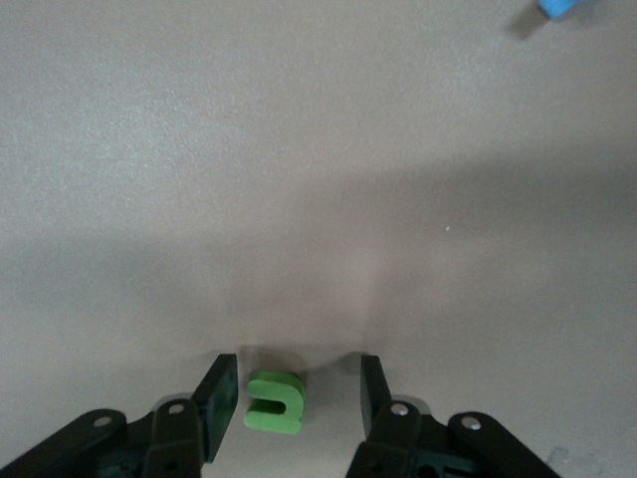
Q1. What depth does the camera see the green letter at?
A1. Roughly 0.161 metres.

